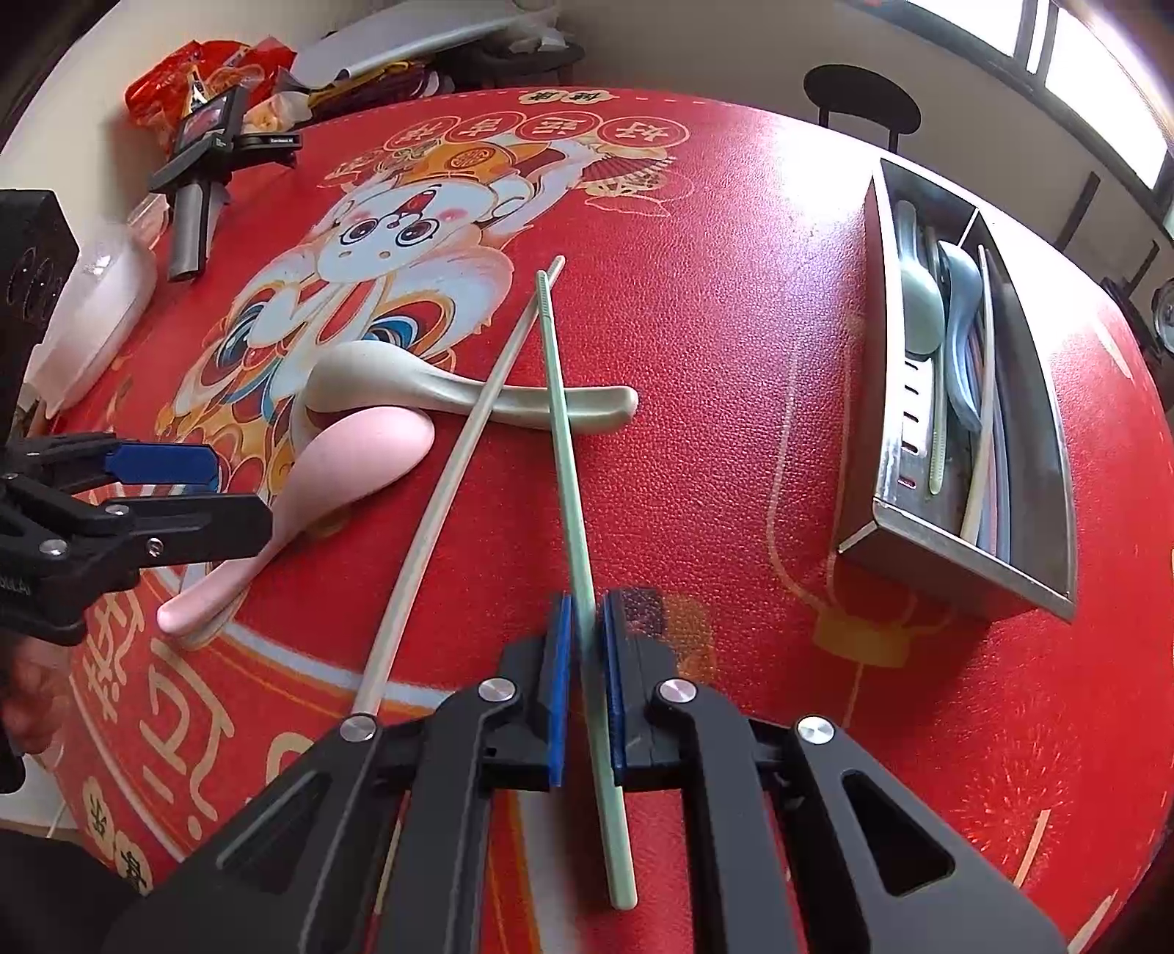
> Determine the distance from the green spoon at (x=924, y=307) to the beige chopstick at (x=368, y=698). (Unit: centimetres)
27.9 centimeters
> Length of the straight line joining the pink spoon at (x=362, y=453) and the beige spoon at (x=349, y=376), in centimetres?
4.0 centimeters
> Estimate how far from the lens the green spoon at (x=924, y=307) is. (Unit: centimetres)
15.8 centimeters
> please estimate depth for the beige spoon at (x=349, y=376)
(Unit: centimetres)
16.0 centimeters
